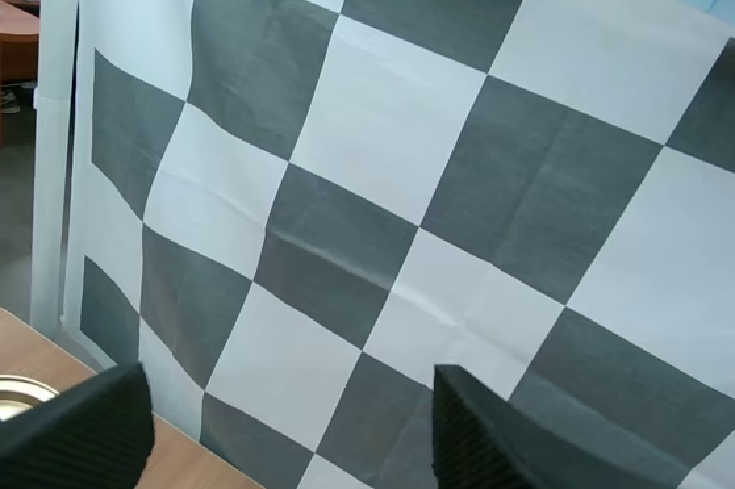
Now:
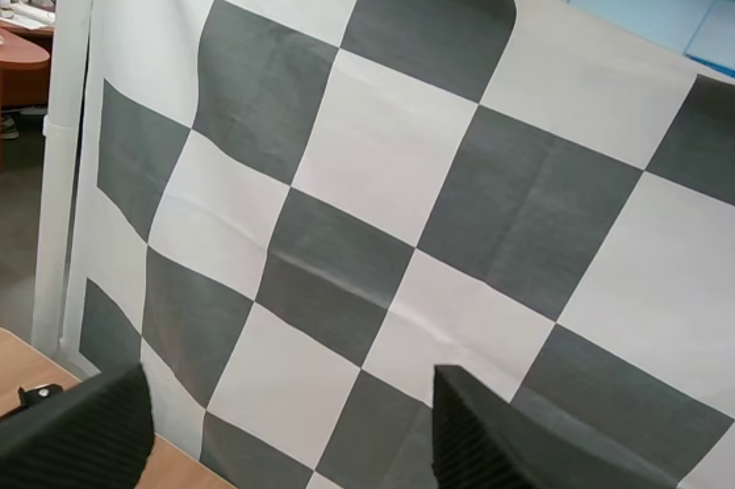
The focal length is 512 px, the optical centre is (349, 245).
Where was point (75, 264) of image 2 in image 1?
[73, 242]
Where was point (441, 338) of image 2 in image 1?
[444, 321]
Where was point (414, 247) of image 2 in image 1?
[418, 226]
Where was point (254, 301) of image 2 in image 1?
[252, 281]
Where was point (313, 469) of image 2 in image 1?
[313, 451]
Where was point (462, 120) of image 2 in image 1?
[469, 91]
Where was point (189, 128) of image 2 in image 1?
[184, 100]
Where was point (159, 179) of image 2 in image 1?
[153, 154]
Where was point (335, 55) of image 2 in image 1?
[336, 22]
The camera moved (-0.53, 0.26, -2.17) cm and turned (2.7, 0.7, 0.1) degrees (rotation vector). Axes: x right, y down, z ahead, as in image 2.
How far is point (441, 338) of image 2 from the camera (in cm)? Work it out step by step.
Same point in image 1: (444, 321)
Lens distortion: small
With the camera's turn undone = (444, 321) rotated by (-2.7, -0.7, -0.1) degrees = (438, 345)
Parallax in y = 345 − 338 = 7 px, too small to triangulate
Depth by eye ≈ 52.9 cm
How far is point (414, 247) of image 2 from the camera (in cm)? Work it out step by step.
Same point in image 1: (418, 226)
Lens distortion: small
With the camera's turn undone = (418, 226) rotated by (-2.7, -0.7, -0.1) degrees = (412, 250)
Parallax in y = 250 − 247 = 3 px, too small to triangulate
Depth by eye ≈ 52.0 cm
